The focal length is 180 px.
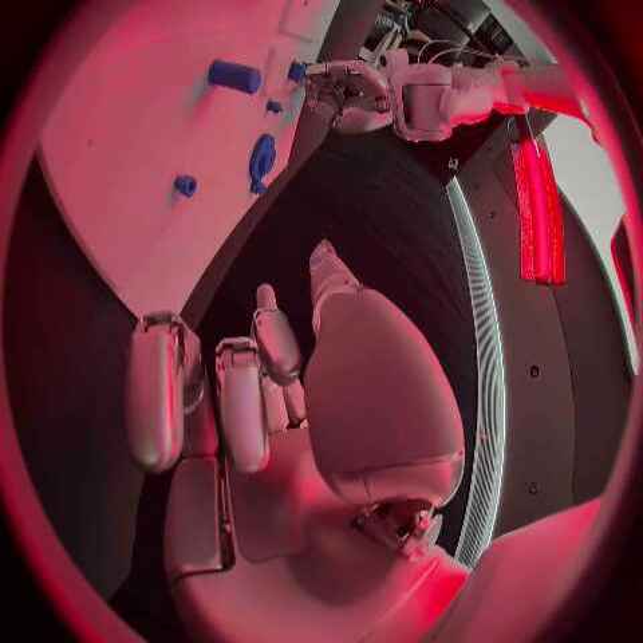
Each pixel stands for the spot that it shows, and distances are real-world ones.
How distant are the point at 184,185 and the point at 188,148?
0.095ft

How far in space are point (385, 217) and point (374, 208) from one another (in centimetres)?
8.2

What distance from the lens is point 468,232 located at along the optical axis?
4.664ft

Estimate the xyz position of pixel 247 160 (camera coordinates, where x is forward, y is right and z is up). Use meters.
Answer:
(0.208, -0.097, 0.185)

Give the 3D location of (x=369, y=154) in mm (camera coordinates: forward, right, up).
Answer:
(1209, 441, 1104)

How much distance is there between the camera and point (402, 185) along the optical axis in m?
1.253

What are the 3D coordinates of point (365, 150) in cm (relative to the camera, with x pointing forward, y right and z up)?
(120.8, 41.0, 113.6)

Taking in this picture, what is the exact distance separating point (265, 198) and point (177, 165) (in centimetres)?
31.9

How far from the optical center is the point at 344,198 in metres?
0.923

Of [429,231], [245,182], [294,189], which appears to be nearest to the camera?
[245,182]

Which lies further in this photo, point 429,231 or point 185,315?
point 429,231

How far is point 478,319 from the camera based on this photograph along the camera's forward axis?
113.0 cm

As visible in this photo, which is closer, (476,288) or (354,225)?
(354,225)

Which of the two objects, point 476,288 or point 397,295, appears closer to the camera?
point 397,295

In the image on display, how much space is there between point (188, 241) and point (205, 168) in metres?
0.070

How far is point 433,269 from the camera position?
106.5 cm

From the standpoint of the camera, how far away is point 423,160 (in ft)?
5.824

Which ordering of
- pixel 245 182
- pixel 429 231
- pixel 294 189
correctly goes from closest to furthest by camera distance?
pixel 245 182
pixel 294 189
pixel 429 231

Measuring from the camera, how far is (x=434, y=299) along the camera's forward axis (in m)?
0.987

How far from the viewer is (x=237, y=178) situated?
0.695 feet

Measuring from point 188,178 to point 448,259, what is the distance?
5.396 feet

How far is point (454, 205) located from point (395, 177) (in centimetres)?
113.2

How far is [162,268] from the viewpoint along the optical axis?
5.59 inches
